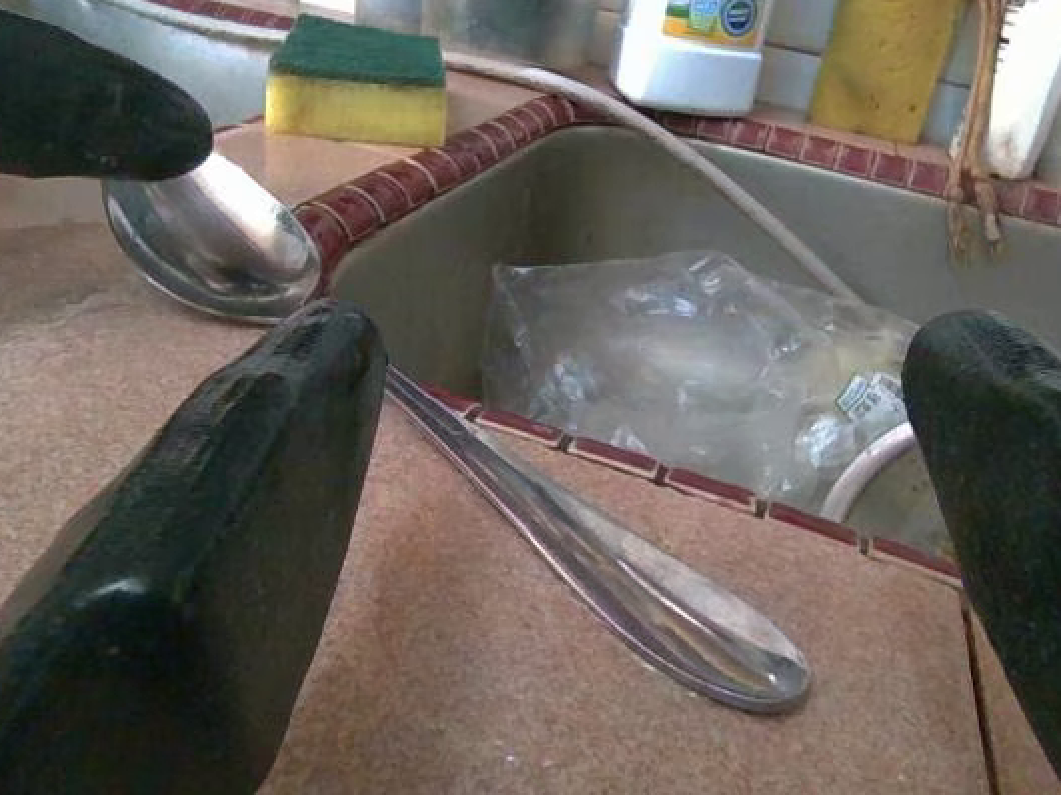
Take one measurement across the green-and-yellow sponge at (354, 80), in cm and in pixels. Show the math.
Actual span ≈ 6.5 cm
Opposite edges: (268, 70), (444, 92)
Span in the image = √((444 - 268)² + (92 - 70)²) = 177 px
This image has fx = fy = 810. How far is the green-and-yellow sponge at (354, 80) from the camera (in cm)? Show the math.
Distance = focal length × actual span / span in the image = 810 × 6.5 / 177 = 29.7 cm
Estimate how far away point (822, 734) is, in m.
0.107
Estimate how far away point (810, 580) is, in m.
0.135
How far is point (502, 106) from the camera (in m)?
0.394
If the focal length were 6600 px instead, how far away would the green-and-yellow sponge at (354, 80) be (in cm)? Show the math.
Distance = focal length × actual span / span in the image = 6600 × 6.5 / 177 = 242.4 cm
